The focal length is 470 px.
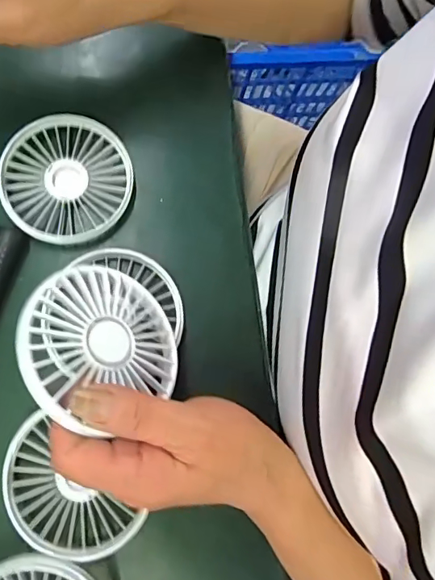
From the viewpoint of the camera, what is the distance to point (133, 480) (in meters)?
0.22

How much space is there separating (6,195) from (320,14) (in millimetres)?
246

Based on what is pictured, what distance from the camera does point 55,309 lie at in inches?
8.95

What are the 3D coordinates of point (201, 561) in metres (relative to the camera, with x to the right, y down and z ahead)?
(-0.016, 0.165, 0.303)

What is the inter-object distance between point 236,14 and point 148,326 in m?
0.21

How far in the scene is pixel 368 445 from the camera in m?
0.21

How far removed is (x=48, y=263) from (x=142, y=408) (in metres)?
0.14

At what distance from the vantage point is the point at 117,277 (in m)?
0.26

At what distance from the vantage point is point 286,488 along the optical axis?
0.25 meters

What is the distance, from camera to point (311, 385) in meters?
0.25

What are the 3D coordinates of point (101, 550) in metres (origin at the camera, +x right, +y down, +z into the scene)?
(-0.072, 0.150, 0.277)

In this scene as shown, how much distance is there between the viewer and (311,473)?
0.26 m

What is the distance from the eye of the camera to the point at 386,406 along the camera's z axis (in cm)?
19.9

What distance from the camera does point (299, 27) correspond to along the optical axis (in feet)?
1.08

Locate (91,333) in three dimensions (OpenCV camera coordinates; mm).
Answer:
(-68, 21, 236)
